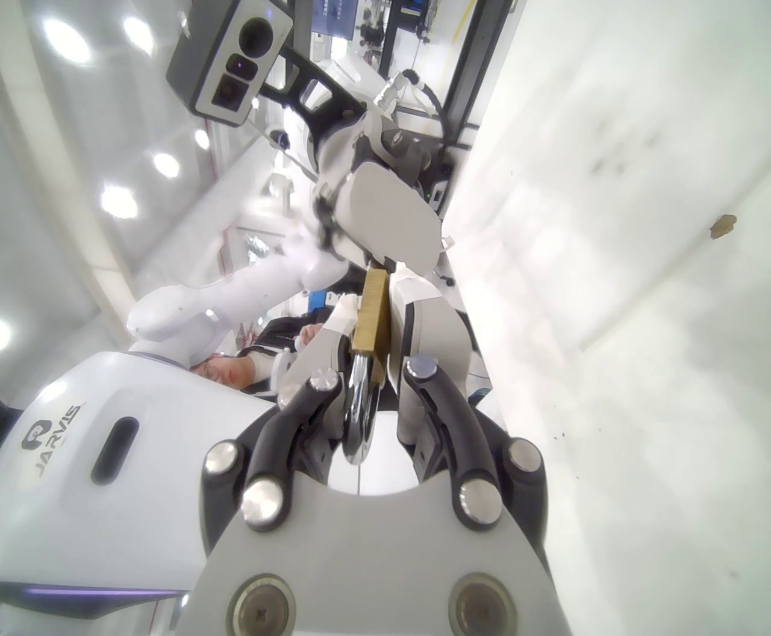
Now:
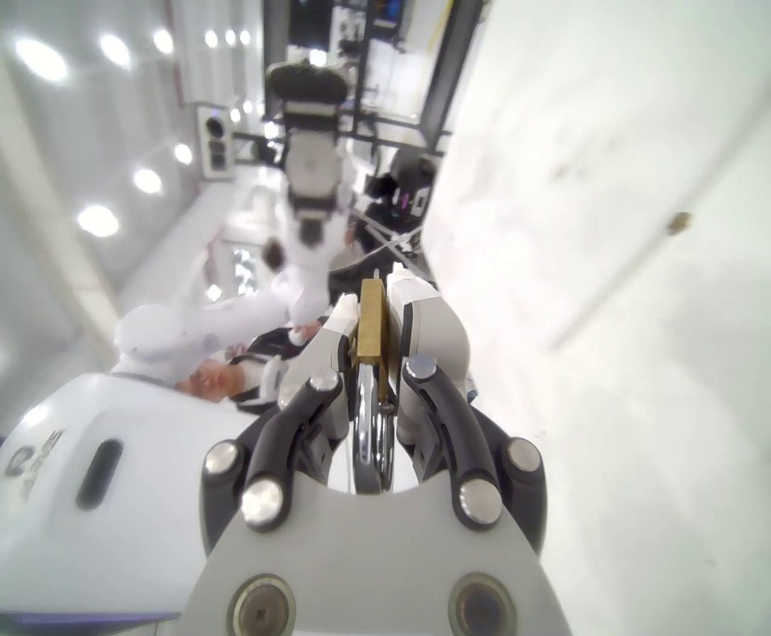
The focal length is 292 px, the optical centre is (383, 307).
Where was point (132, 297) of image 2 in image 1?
[147, 279]
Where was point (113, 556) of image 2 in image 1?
[124, 532]
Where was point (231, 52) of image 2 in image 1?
hidden
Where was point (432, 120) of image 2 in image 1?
[455, 111]
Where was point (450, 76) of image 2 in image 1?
[476, 67]
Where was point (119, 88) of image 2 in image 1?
[142, 71]
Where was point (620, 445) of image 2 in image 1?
[644, 452]
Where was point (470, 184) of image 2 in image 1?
[495, 178]
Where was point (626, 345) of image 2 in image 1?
[657, 350]
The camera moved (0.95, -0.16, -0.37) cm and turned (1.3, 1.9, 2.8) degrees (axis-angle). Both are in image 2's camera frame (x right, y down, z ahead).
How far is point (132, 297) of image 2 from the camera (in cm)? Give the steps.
In image 1: (147, 279)
Lens distortion: too large to triangulate
Depth ≈ 360.8 cm
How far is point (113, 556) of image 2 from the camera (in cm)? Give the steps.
In image 1: (124, 532)
Lens distortion: too large to triangulate
Depth ≈ 24.1 cm
